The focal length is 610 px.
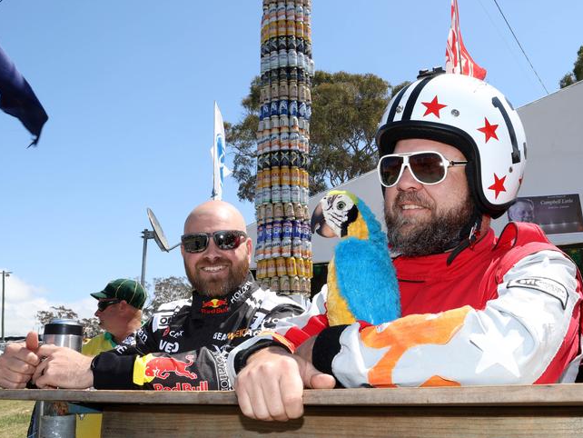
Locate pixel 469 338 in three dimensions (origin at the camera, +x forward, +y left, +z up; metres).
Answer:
(1.17, -0.34, -0.23)

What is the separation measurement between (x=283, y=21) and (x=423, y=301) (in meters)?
6.74

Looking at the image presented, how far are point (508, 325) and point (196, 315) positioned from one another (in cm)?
215

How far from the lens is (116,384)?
2.00m

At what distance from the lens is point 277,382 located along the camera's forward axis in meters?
1.19

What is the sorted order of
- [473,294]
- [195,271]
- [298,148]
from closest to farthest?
[473,294] → [195,271] → [298,148]

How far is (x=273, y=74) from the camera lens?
780 centimetres

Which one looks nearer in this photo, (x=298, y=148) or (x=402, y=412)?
(x=402, y=412)

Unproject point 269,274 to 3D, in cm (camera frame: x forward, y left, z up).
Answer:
(746, 27, -68)

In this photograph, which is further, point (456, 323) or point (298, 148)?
point (298, 148)

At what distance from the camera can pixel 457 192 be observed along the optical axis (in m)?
1.96

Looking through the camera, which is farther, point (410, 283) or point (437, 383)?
point (410, 283)

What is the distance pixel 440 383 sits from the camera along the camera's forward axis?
1166 mm

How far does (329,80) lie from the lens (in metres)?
24.8

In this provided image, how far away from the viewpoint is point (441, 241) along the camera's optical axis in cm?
189

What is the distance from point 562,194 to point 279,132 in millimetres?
4520

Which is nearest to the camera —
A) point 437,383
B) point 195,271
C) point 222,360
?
point 437,383

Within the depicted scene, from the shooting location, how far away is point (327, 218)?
6.78 feet

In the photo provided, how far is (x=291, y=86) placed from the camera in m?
7.77

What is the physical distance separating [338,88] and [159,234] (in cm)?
1271

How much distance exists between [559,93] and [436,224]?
8.92 metres

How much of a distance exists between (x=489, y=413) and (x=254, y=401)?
0.44 meters

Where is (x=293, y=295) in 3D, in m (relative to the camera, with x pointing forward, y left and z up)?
(7.36, -0.03, -0.93)
